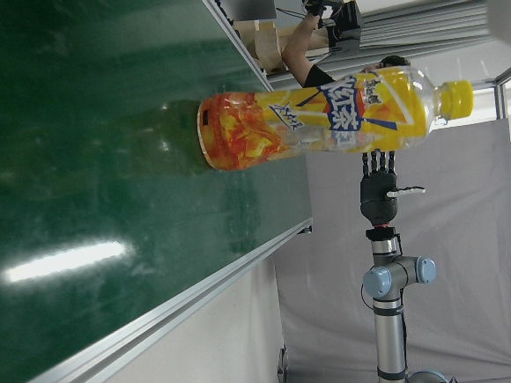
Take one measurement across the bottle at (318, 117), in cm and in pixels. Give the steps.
Real size ~ 22.1 cm
Edges: (198, 132), (472, 98)
Size in pixels = sqrt((472 - 198)**2 + (132 - 98)**2) = 276 px
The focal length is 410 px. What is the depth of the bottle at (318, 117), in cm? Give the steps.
Distance from the camera = focal length * real size / size in pixels = 410 * 22.1 / 276 = 32.8 cm
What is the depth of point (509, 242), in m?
1.470
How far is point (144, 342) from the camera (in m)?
0.215
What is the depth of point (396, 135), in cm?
32.9
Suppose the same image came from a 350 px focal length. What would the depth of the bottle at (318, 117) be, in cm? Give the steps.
Distance from the camera = focal length * real size / size in pixels = 350 * 22.1 / 276 = 28.0 cm
